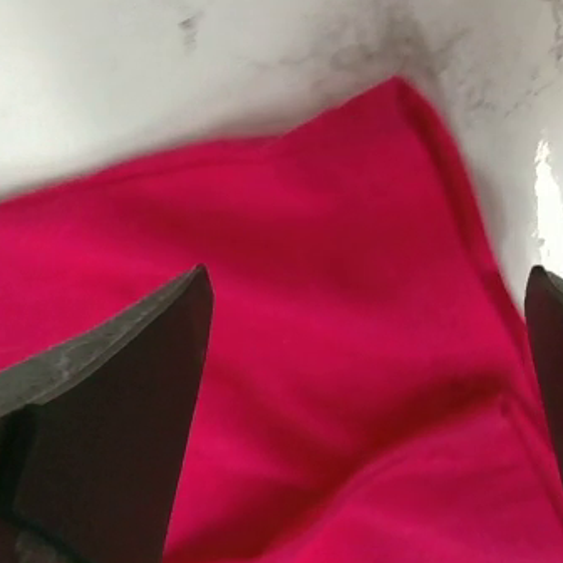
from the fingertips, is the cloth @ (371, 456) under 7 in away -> Yep
